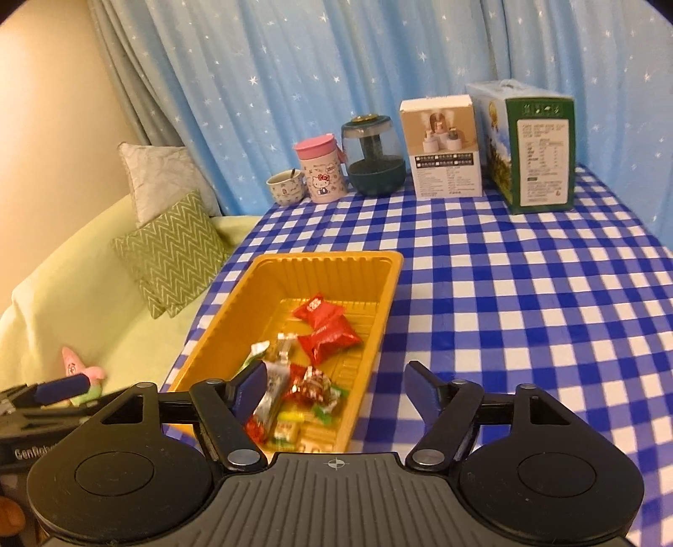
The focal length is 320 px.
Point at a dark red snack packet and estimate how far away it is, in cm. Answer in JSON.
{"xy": [337, 335], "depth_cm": 35.7}
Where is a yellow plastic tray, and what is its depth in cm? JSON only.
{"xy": [361, 282], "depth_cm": 40.9}
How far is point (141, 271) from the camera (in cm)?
108.4
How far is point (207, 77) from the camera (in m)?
0.94
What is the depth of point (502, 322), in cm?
33.4
